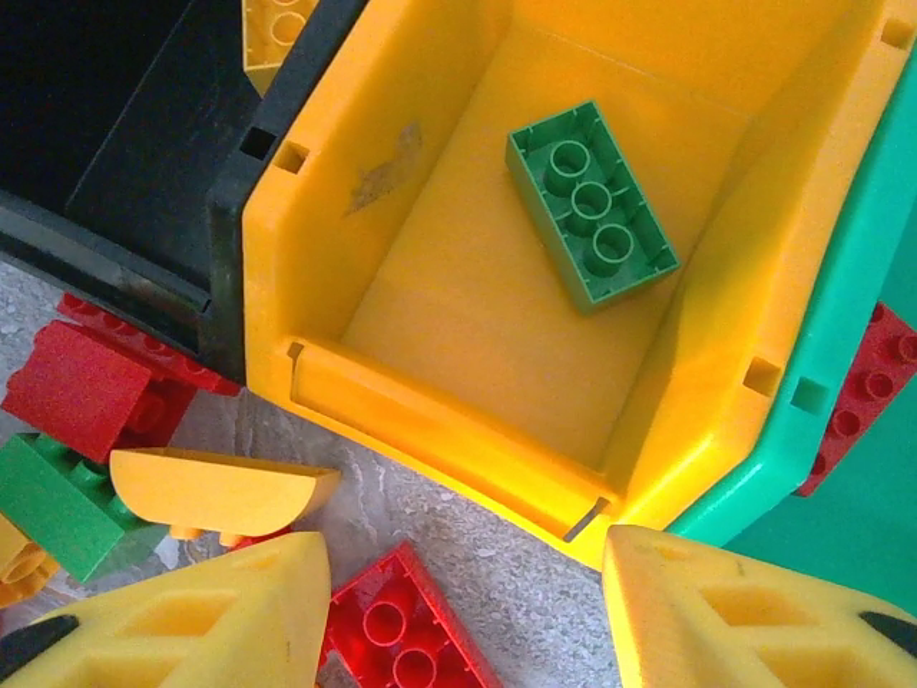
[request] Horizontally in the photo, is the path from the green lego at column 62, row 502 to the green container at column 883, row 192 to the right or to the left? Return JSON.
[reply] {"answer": "right"}
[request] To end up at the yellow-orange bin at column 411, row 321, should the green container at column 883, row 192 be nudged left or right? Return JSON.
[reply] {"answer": "left"}
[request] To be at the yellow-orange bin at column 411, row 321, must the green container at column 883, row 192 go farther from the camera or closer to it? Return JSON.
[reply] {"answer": "farther"}
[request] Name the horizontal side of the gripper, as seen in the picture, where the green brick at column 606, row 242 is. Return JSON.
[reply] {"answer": "right"}
